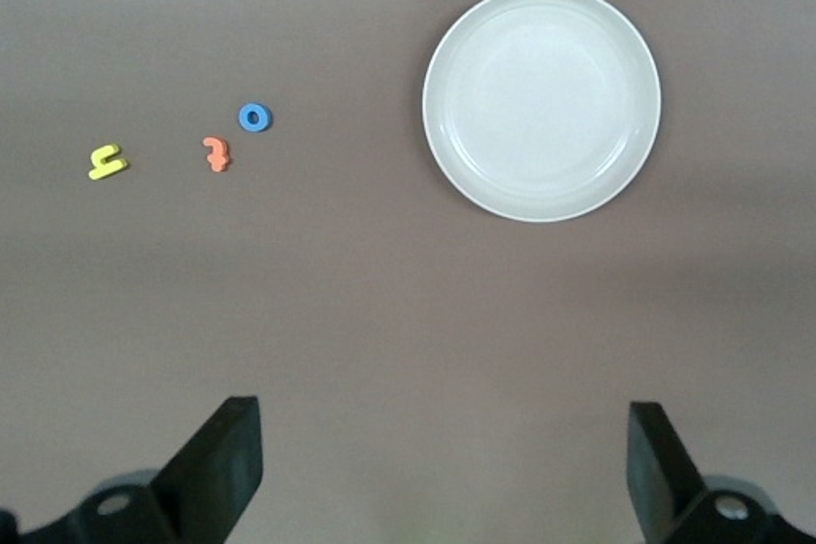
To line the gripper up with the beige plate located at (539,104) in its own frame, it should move 2.2 inches to the right and 3.4 inches up.
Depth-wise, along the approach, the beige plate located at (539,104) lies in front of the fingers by 15.5 inches.
